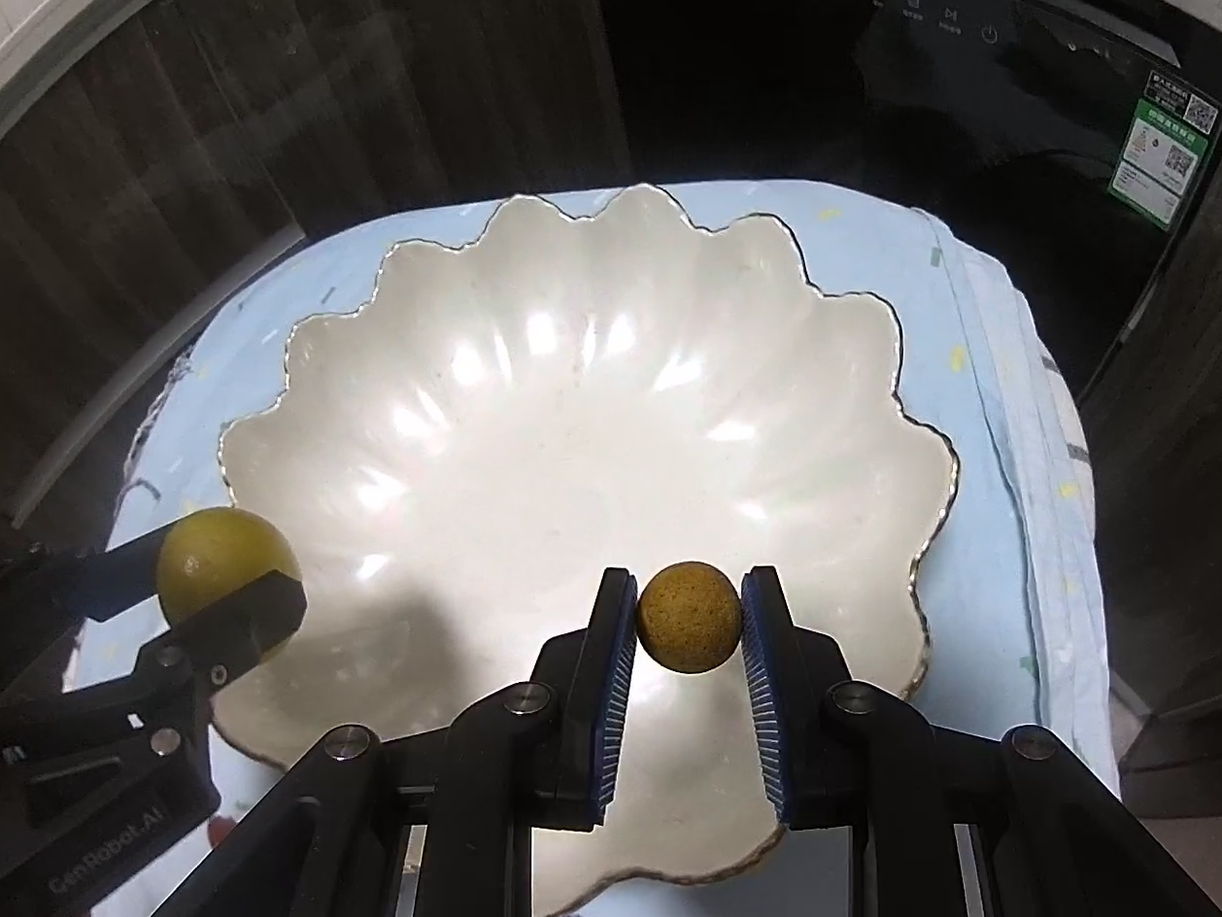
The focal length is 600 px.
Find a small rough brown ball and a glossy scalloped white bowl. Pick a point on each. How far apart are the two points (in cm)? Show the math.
Small rough brown ball: pixel (686, 617), depth ≈ 10.5 cm
Glossy scalloped white bowl: pixel (584, 376), depth ≈ 27.7 cm
Offset across the image ≈ 7.5 cm
Depth offset = 27.7 - 10.5 = 17.2 cm
Total distance = sqrt(offset across the image^2 + depth offset^2) = sqrt(7.5^2 + 17.2^2) = 18.8 cm
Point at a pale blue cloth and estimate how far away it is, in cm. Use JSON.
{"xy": [991, 357], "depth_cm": 25.5}
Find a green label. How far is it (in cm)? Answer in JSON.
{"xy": [1167, 145], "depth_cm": 21.2}
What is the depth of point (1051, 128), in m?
0.271
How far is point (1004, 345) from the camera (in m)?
0.257
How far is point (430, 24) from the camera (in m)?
0.471
